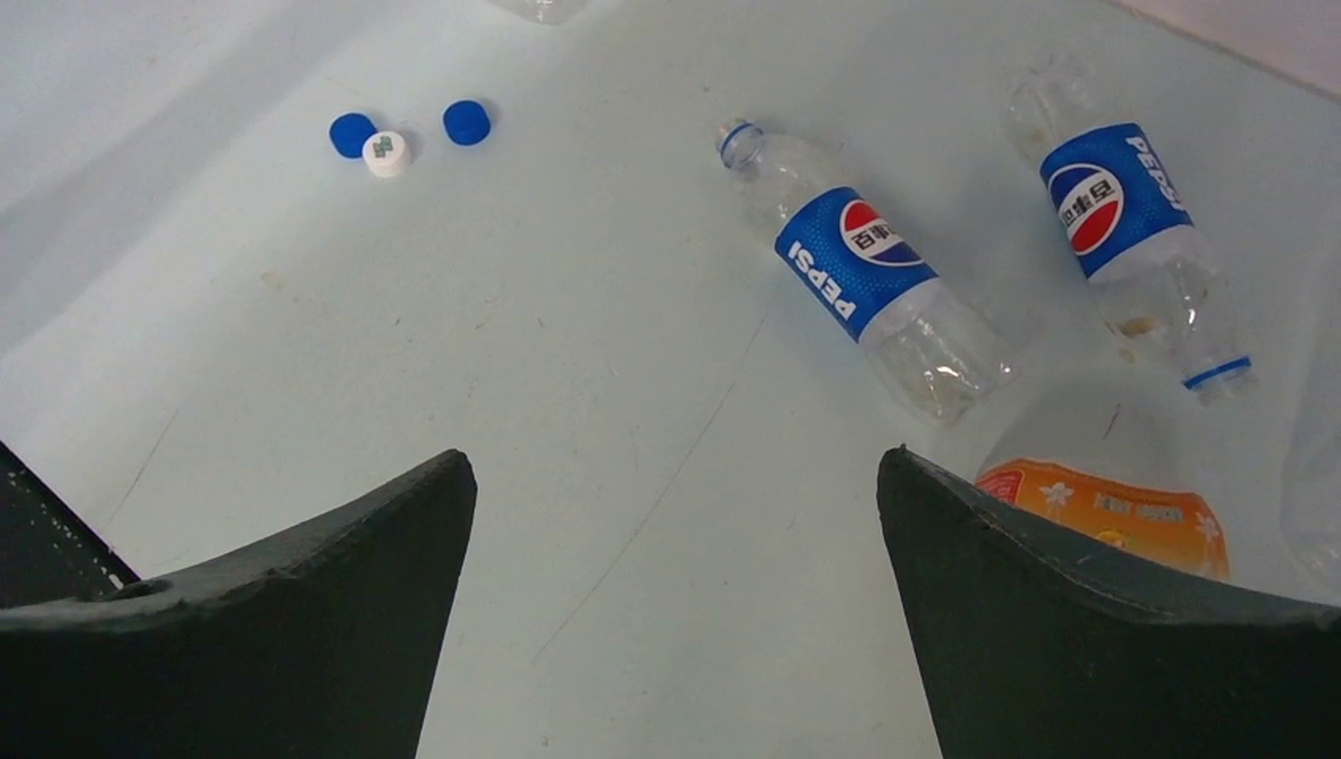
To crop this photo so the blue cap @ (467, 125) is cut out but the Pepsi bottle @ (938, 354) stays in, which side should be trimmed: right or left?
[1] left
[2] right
[1]
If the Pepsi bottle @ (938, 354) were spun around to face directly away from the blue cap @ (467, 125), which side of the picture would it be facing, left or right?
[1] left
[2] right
[2]
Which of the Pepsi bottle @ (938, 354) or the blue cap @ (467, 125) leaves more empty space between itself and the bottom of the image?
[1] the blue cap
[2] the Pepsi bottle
[1]
